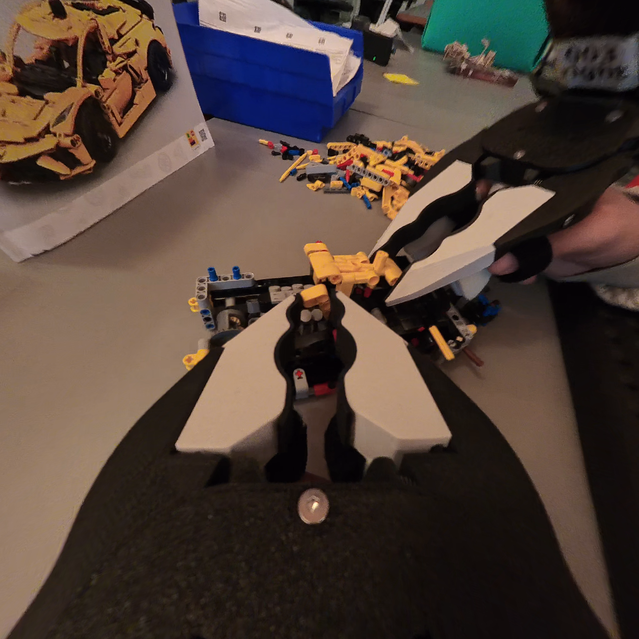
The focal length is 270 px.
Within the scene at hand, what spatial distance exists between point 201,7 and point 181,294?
0.537 m

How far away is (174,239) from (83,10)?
0.177 metres

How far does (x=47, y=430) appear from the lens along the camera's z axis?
0.151 m

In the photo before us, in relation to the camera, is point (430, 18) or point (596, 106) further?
point (430, 18)

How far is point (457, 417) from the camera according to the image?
7.1 cm

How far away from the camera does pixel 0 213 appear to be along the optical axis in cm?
19.5

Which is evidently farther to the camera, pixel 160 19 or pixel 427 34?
pixel 427 34

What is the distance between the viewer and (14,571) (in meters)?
0.118

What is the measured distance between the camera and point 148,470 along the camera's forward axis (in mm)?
59

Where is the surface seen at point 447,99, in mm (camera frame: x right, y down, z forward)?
(306, -526, 640)

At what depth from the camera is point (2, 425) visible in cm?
15.0

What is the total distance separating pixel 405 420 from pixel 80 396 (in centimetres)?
19.4

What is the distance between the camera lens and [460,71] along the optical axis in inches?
31.99

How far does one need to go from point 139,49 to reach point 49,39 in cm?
8.7

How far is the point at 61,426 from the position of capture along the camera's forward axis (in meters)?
0.153

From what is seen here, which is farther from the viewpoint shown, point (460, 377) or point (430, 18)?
point (430, 18)

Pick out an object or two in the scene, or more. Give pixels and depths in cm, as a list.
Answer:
- yellow car (86, 103): 22.5 cm
- yellow sub-assembly (346, 268): 15.8 cm

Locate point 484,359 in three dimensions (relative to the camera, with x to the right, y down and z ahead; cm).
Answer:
(13.2, 3.2, 21.4)
